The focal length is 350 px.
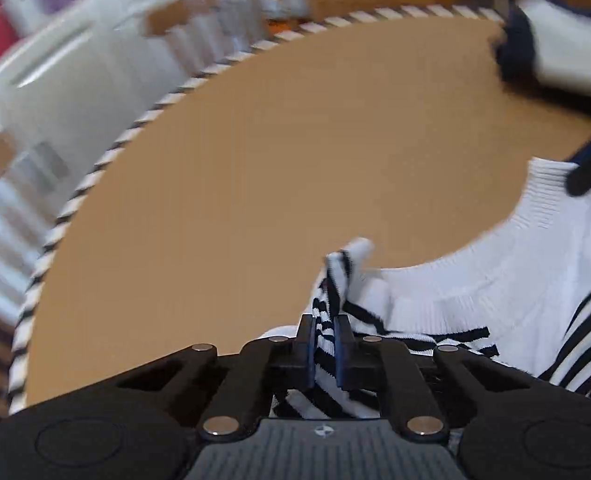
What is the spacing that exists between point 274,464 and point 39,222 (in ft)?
3.563

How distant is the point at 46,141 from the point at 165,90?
0.433m

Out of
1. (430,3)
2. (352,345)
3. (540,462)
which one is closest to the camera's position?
(540,462)

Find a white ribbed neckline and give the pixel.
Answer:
(540, 197)

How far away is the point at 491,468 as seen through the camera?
0.139 ft

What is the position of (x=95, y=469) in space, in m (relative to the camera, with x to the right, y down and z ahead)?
(-0.036, 0.040, 0.043)

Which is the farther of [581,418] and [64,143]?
[64,143]

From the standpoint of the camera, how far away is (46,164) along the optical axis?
796mm

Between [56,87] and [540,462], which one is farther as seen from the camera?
[56,87]

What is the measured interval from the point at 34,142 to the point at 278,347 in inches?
40.02

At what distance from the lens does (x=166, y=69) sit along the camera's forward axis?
99.3cm

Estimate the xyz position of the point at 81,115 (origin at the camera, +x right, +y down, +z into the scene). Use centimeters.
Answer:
(-63.4, -36.0, 83.3)

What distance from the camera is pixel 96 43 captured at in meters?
0.771

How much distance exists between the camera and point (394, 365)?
0.083 metres

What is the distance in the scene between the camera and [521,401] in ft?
0.189

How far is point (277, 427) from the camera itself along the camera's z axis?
6.1 cm

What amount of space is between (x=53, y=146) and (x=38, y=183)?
0.115 metres

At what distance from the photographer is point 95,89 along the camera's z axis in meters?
0.836
